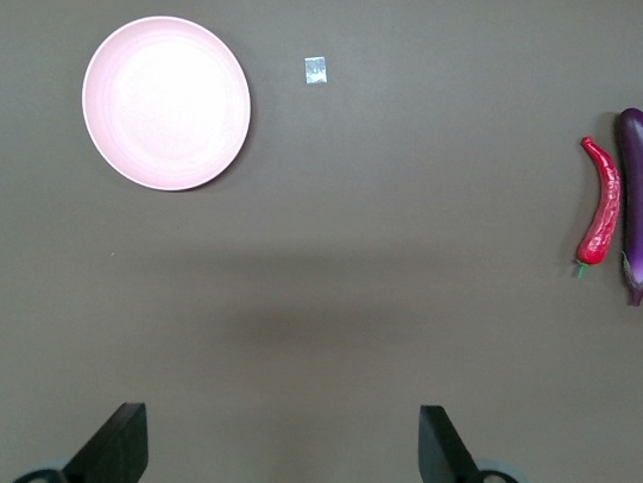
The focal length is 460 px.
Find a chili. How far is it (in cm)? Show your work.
Position in the image: (610, 204)
Endpoints: (597, 262), (601, 147)
Apparent size = √((601 − 597)² + (262 − 147)²) = 115 px
True size ≈ 14.3 cm
Distance = focal length × true size / apparent size = 460 × 14.3 / 115 = 57.2 cm
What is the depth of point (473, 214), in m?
0.59
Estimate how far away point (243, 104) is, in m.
0.55
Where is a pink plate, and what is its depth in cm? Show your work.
Position in the image: (166, 102)
Endpoints: (165, 17), (165, 189)
Apparent size = 189 − 17 = 172 px
True size ≈ 19.9 cm
Distance = focal length × true size / apparent size = 460 × 19.9 / 172 = 53.2 cm
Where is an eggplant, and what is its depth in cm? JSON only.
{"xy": [642, 202], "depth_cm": 55.6}
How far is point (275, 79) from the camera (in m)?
0.56
